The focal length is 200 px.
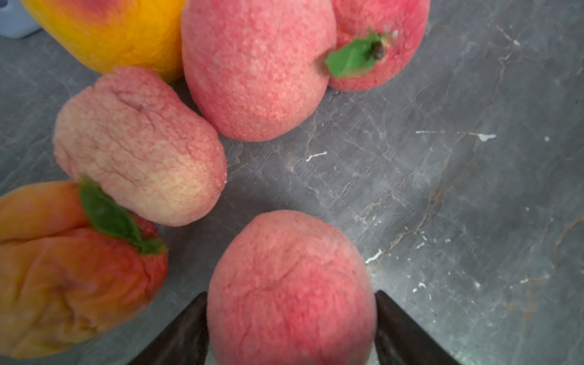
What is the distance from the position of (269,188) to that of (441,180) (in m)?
0.125

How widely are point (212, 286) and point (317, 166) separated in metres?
0.091

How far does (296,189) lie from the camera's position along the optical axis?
135 millimetres

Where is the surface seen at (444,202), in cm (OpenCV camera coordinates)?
(11.2, 1.2, 14.7)

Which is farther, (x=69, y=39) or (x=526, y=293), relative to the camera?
(x=526, y=293)

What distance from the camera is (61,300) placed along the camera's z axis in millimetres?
69

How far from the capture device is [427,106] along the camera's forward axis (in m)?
0.153

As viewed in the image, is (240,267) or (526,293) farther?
(526,293)

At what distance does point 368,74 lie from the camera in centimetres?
10.9

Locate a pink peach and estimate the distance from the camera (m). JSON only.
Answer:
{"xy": [290, 284], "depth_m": 0.065}

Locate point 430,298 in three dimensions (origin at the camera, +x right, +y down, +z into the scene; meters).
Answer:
(0.096, 0.073, 0.139)

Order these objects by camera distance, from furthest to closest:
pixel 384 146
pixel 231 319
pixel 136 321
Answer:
pixel 384 146, pixel 136 321, pixel 231 319

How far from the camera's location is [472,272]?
0.475 feet

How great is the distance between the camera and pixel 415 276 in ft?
0.457

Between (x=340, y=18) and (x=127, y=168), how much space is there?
10.4cm

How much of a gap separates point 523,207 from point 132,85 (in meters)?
0.255

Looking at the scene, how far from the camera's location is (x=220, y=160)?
0.303ft

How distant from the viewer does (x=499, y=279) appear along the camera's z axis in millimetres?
147
